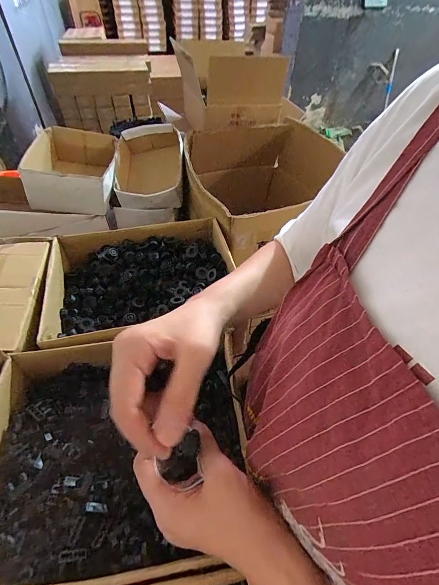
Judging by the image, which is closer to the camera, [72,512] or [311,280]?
[311,280]

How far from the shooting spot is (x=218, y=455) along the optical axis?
0.787ft

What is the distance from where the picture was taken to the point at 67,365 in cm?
42.3

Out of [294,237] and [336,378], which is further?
[294,237]

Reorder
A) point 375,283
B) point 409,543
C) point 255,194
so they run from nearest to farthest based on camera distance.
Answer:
point 409,543
point 375,283
point 255,194

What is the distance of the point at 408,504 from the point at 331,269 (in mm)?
134

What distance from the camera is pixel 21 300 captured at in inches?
18.04

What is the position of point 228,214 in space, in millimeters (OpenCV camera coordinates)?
(17, -147, 573)

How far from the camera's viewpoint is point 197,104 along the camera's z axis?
3.391 ft

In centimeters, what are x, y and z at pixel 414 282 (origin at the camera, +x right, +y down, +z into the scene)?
(10.7, -0.5, 16.6)

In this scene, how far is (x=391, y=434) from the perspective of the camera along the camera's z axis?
0.153 m

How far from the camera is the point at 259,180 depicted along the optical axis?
104.2 cm

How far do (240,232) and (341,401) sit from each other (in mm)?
441

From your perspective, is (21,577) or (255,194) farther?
(255,194)

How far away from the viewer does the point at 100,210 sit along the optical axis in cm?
71.0

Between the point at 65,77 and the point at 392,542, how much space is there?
2.431 metres

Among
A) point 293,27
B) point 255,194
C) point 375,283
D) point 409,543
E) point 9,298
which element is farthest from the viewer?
point 293,27

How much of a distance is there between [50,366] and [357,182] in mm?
426

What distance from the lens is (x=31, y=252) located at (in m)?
0.532

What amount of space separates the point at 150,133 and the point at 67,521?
0.823 metres

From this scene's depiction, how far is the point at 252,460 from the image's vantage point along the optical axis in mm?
233

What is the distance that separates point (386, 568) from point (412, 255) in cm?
16.0

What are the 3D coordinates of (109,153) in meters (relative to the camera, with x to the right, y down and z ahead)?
(-0.305, -0.386, 0.838)
